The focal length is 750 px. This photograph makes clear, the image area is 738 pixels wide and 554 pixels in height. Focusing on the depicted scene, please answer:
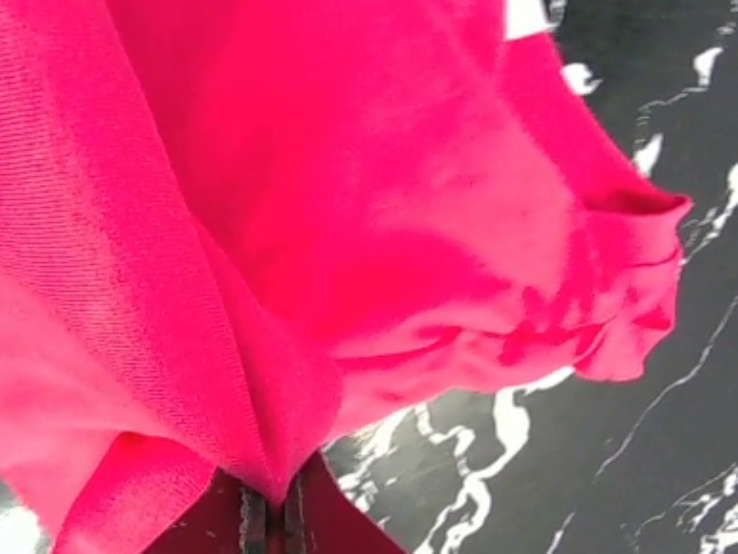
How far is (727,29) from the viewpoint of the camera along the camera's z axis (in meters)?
0.266

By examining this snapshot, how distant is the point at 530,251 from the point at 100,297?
163 mm

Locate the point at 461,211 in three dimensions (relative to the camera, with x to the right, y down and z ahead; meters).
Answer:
(0.028, -0.020, 0.236)

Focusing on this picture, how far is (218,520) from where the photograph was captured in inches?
3.66

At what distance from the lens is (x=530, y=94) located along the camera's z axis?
0.800 feet

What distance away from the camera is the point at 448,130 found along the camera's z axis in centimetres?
22.9

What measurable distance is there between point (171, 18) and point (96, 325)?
121 mm

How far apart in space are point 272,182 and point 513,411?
0.478 feet

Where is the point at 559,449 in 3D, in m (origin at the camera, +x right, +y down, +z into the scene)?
(0.079, 0.072, 0.316)

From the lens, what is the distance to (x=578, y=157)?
0.251 metres

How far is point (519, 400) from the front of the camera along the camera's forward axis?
30.3cm

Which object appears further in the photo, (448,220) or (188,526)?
(448,220)

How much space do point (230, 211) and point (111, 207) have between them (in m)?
0.100

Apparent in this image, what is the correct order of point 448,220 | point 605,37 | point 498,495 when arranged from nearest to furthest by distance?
1. point 448,220
2. point 605,37
3. point 498,495

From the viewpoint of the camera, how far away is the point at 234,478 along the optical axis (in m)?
0.111

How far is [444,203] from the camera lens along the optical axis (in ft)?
0.767

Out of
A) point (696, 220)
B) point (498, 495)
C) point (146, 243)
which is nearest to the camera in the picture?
point (146, 243)

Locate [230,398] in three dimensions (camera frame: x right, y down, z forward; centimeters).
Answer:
(-2.2, 1.9, 11.6)

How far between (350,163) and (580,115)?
0.254 ft

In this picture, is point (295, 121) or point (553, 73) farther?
point (553, 73)

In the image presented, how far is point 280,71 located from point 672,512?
0.863 ft

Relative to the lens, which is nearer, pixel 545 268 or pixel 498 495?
pixel 545 268

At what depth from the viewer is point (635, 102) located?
10.56 inches
